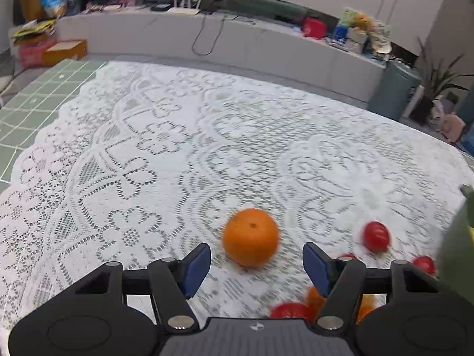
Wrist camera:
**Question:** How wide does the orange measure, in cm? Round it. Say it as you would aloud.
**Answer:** Five centimetres

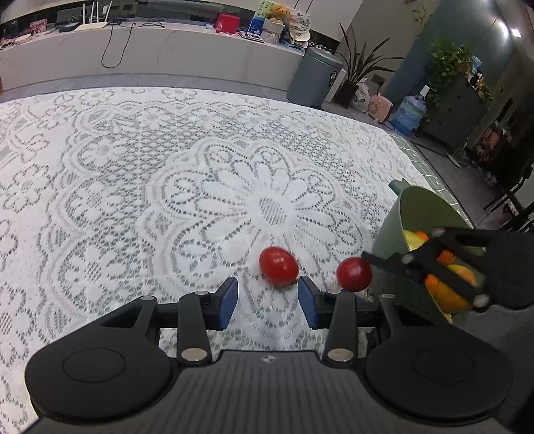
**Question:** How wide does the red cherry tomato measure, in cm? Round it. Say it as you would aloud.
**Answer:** Three centimetres

